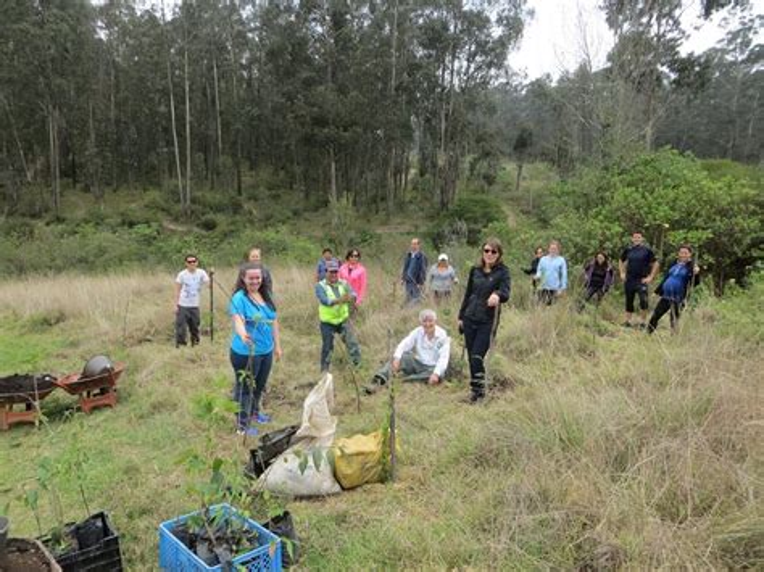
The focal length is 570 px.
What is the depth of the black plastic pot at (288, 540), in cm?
299.8
